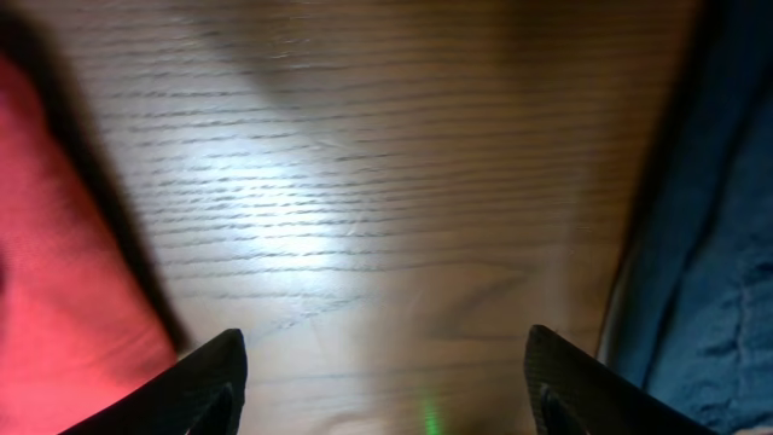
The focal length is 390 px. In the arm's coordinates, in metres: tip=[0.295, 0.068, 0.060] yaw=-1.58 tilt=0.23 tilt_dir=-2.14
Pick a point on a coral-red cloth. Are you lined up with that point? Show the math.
Coral-red cloth: at (85, 343)
Spot straight below the gripper: (348, 207)
Error right in the picture ≈ -0.114 m
Error up in the picture ≈ -0.053 m
Picture right, in the arm's axes = (cos(yaw), sin(yaw)) = (cos(-1.58), sin(-1.58)) = (-0.009, -1.000)
Picture up, in the arm's axes = (-sin(yaw), cos(yaw)) = (1.000, -0.009)
Move = error right × picture right + error up × picture up = -0.114 × (-0.009, -1.000) + (-0.053) × (1.000, -0.009) = (-0.052, 0.114) m
New position = tip + move = (0.295, 0.068) + (-0.052, 0.114) = (0.243, 0.182) m
Distance to move = √((-0.052)² + 0.114²) = 0.125 m
Lined up (within 0.02 m)? 0.125 ≥ 0.02, so no
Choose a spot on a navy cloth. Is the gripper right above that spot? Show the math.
Navy cloth: at (693, 354)
Spot straight below the gripper: (348, 207)
Error right in the picture ≈ 0.188 m
Error up in the picture ≈ -0.101 m
Picture right, in the arm's axes = (cos(yaw), sin(yaw)) = (cos(-1.58), sin(-1.58)) = (-0.009, -1.000)
Picture up, in the arm's axes = (-sin(yaw), cos(yaw)) = (1.000, -0.009)
Move = error right × picture right + error up × picture up = 0.188 × (-0.009, -1.000) + (-0.101) × (1.000, -0.009) = (-0.103, -0.187) m
New position = tip + move = (0.295, 0.068) + (-0.103, -0.187) = (0.192, -0.119) m
Distance to move = √((-0.103)² + (-0.187)²) = 0.213 m
Lined up (within 0.02 m)? 0.213 ≥ 0.02, so no
